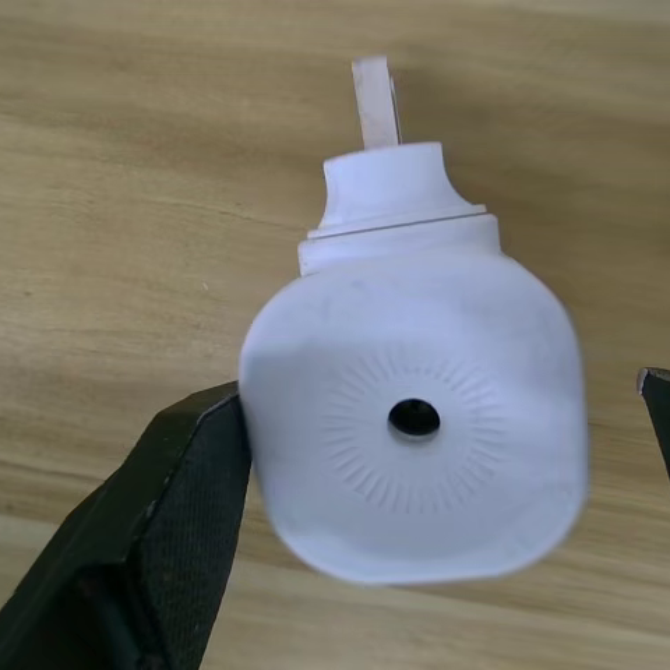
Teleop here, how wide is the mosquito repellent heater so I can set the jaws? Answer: 5.1 cm
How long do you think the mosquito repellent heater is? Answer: 9.0 cm
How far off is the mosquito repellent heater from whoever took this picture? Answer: 9.0 cm
